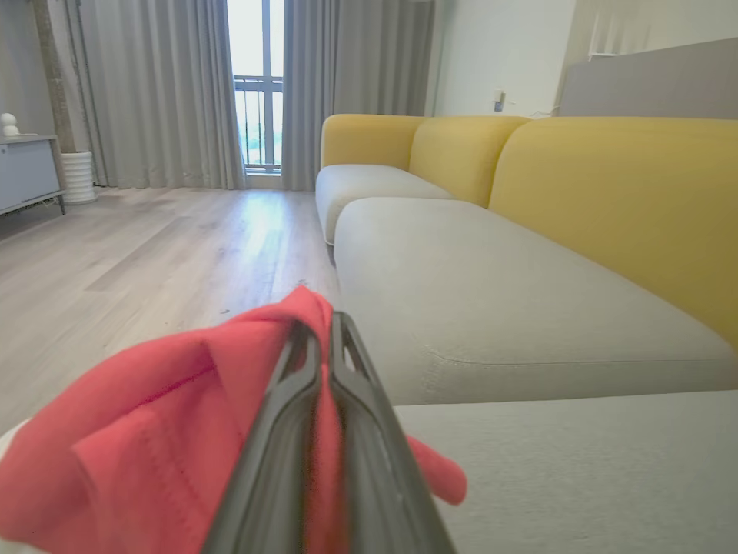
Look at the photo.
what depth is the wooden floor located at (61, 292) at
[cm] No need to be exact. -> 128 centimeters
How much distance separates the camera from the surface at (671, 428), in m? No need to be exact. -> 0.38 meters
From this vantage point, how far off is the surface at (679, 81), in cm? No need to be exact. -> 117 centimeters
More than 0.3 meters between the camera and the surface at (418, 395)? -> Yes
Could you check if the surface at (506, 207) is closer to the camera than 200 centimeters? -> Yes
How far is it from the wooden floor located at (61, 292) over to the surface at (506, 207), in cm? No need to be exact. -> 171 centimeters
